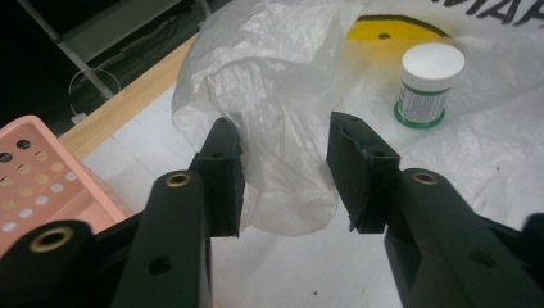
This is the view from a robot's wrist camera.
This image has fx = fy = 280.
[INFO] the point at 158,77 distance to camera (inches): 15.4
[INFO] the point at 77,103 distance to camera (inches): 57.2
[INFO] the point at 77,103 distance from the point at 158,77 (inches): 54.2
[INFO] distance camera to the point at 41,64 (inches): 50.0
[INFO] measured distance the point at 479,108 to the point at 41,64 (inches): 65.2
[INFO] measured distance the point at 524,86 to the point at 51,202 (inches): 16.6
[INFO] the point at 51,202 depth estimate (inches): 9.8
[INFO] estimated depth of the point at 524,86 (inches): 9.1
